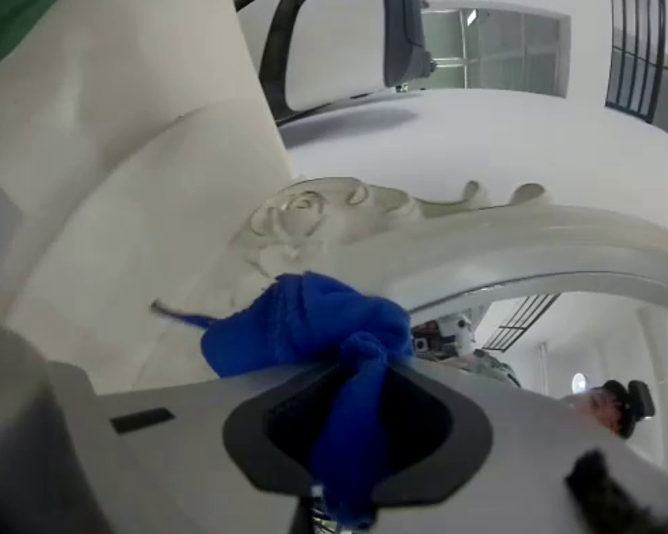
Query: How far does the blue cloth at pixel (311, 320) lie from the point of view of this shot?
Result: Roughly 4.2 inches from the viewpoint.
Query: How far is the spot at pixel (536, 188) away from the blue cloth at pixel (311, 320)?
Result: Somewhere around 8.2 inches.
Query: What is the direct line distance between the spot at pixel (246, 240) and the spot at pixel (524, 210)?
Result: It comes to 10.1 inches.
Query: What's the camera depth reading for the spot at pixel (246, 240)?
Result: It's 8.4 inches away.
Query: Quick one: depth of the spot at pixel (473, 294)?
Result: It's 4.9 inches away.
